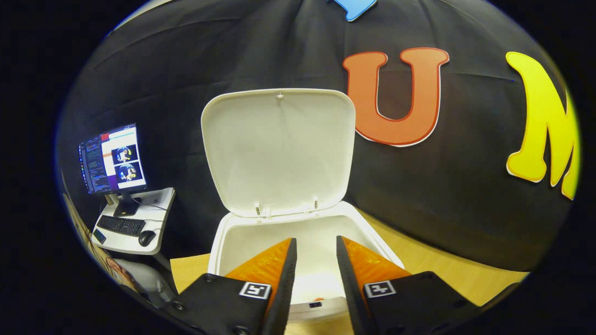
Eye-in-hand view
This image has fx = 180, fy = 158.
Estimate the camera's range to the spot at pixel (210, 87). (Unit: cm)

65.3 centimeters.

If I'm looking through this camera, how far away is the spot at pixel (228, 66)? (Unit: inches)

23.0 inches.

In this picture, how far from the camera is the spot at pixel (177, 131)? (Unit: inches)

28.9 inches.

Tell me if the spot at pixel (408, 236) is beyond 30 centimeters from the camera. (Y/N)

Y.

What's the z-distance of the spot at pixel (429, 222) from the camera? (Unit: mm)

322 millimeters.

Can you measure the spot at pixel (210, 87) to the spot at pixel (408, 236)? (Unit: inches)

40.2 inches.

